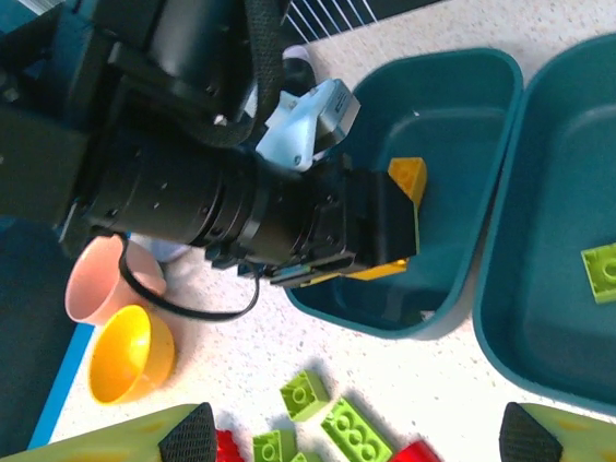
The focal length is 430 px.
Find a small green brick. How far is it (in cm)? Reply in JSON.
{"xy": [365, 448], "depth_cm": 33.4}
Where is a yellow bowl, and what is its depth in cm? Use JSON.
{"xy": [149, 354], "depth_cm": 44.8}
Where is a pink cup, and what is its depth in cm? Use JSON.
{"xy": [95, 281], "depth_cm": 56.0}
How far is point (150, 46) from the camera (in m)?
0.154
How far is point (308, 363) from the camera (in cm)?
40.2
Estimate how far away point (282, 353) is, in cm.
42.3
